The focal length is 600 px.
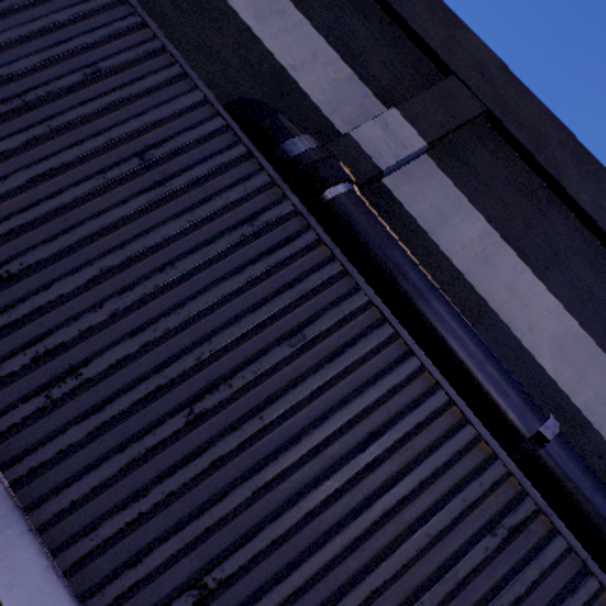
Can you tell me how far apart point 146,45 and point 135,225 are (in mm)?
1514

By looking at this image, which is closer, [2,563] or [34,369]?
[2,563]

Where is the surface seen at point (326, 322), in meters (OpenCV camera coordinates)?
(0.17, 0.13, 3.91)

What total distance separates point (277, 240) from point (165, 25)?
27.6 feet

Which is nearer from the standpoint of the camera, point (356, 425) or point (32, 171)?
point (356, 425)

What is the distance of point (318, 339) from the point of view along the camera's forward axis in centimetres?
388

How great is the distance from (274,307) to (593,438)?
6.78m

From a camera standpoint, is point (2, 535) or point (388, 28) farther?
point (388, 28)

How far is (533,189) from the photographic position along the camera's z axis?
10161 mm

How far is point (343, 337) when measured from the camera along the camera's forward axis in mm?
3914

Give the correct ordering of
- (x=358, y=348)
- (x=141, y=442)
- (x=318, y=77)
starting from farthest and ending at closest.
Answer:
(x=318, y=77)
(x=358, y=348)
(x=141, y=442)

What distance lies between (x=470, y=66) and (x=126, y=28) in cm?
784

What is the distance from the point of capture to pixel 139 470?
3.54 metres

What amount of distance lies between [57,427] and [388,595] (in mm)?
2123

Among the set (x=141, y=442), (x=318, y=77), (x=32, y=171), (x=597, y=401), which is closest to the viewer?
(x=141, y=442)

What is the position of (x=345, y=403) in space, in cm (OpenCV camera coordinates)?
(28, 62, 372)

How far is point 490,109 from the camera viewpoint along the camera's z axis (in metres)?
10.4

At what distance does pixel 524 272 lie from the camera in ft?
31.3

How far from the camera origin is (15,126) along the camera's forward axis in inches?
172

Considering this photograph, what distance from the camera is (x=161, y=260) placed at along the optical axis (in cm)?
404

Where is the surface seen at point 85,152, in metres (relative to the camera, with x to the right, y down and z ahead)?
(-1.46, -1.03, 4.28)

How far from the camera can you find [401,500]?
138 inches

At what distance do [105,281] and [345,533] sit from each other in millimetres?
2154
